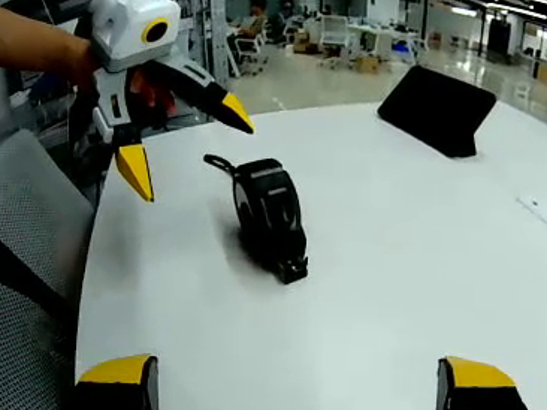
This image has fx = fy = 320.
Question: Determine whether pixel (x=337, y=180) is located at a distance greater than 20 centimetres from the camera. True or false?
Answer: True.

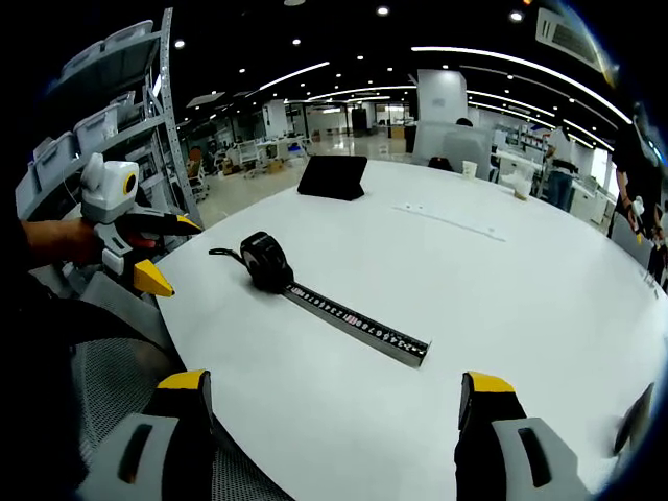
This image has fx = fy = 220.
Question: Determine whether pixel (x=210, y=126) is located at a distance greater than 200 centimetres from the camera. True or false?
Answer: True.

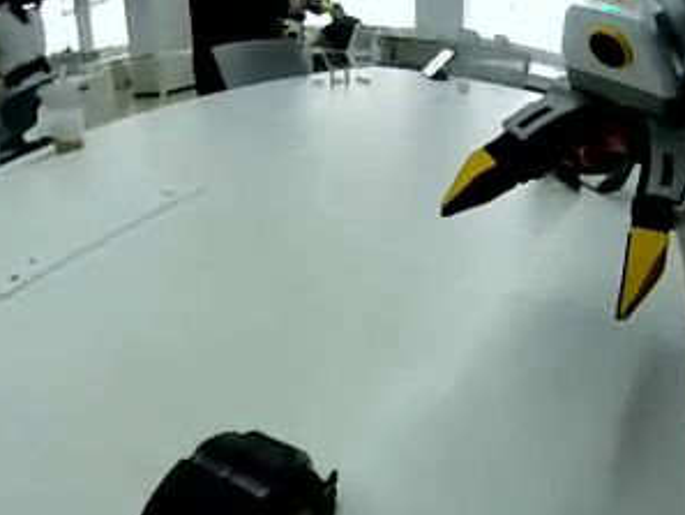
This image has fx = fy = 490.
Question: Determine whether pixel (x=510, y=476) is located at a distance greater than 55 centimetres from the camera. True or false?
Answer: False.

